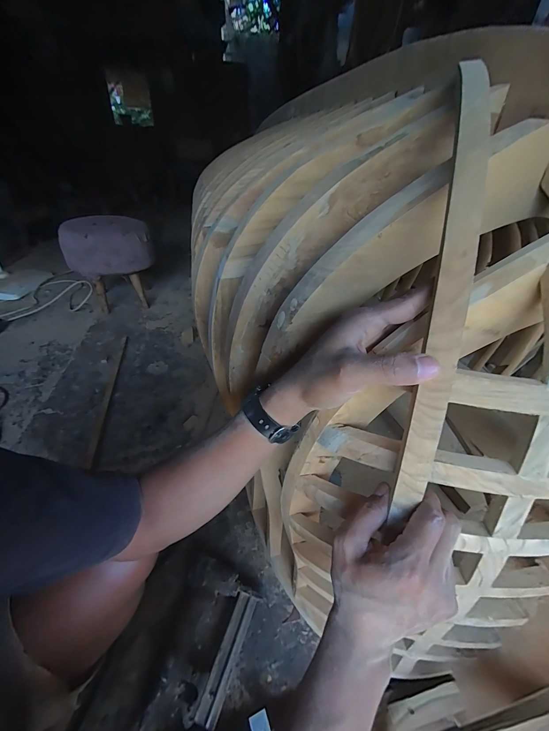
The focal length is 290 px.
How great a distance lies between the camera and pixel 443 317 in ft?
0.696

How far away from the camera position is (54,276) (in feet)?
5.867

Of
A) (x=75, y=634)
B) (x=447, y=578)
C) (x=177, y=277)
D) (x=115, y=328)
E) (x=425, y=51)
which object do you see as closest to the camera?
(x=447, y=578)

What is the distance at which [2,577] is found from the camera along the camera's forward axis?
239 mm

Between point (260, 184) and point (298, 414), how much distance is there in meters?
0.330

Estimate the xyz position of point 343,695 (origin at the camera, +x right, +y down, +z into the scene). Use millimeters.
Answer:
(50, 238, 212)

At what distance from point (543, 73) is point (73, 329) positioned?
1.720m

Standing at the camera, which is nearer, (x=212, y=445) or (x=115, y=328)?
(x=212, y=445)

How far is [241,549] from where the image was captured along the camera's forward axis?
0.723m

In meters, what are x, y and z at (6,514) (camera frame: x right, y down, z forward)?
(-0.217, 0.121, 0.238)

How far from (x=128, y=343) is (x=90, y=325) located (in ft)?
1.020

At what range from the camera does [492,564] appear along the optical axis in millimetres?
282

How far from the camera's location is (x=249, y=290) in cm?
36.3

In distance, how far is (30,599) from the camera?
0.971ft

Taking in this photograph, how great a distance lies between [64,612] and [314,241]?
1.620ft

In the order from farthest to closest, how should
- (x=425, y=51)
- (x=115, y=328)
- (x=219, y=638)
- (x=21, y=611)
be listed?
(x=115, y=328) → (x=219, y=638) → (x=425, y=51) → (x=21, y=611)

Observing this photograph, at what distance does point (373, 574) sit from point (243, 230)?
390mm

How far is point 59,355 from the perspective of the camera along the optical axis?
130.1cm

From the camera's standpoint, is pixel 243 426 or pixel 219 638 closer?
pixel 243 426

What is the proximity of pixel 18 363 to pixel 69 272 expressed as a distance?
797 millimetres

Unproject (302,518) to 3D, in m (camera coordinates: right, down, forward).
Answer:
(0.034, 0.190, 0.365)

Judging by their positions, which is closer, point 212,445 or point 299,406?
point 299,406

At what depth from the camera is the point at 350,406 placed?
0.928 ft
